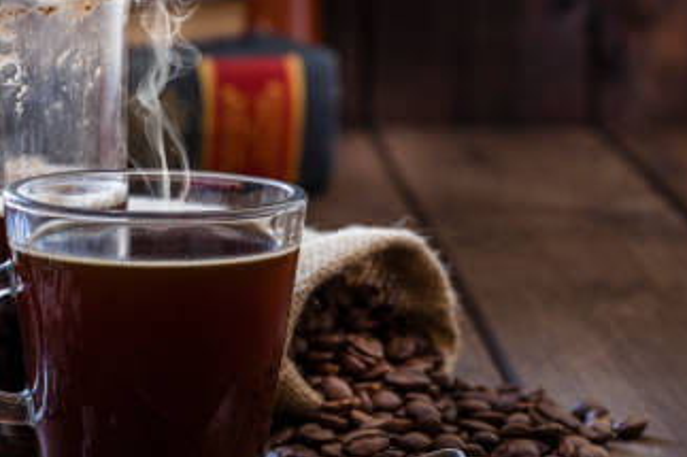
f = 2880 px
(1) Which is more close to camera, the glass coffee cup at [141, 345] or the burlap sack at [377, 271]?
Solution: glass coffee cup
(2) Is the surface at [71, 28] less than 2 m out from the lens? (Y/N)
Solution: Y
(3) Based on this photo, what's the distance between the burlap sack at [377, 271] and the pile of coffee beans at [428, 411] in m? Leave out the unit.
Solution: 0.081
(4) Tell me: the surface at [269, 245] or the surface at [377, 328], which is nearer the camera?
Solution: surface at [269, 245]
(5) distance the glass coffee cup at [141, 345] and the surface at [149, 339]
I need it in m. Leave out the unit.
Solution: 0.003
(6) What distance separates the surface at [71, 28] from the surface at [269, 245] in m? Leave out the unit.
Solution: 0.104
